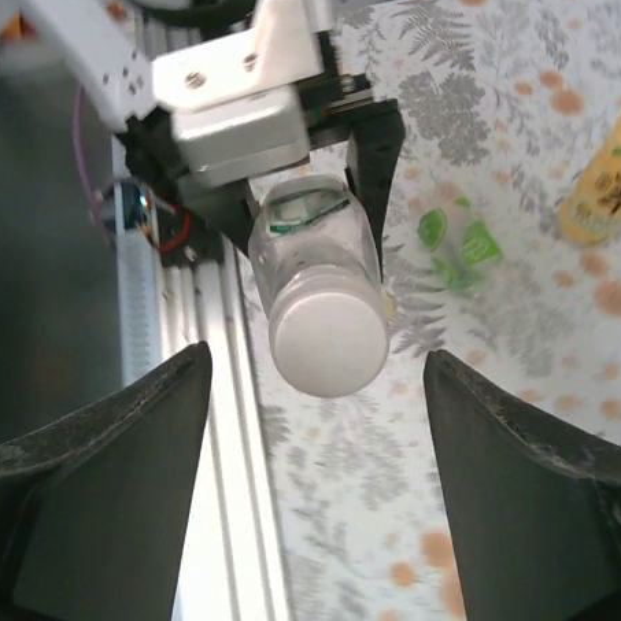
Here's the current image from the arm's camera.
<question>Measured side to side, is the whitish round plastic cap at x=328, y=325 larger than 0.06 metres? Return JSON.</question>
<answer>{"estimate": false}</answer>
<question>What's the z-distance of the whitish round plastic cap at x=328, y=325 from the camera in m? Return JSON.</question>
<answer>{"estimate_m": 0.171}</answer>
